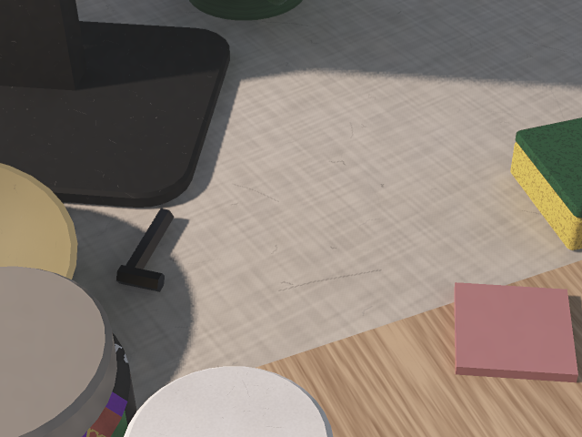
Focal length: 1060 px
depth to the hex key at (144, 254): 524 mm
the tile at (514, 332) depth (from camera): 484 mm
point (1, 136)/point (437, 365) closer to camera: point (437, 365)
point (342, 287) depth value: 516 mm
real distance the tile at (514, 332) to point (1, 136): 303 mm
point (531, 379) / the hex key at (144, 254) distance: 195 mm
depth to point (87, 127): 600 mm
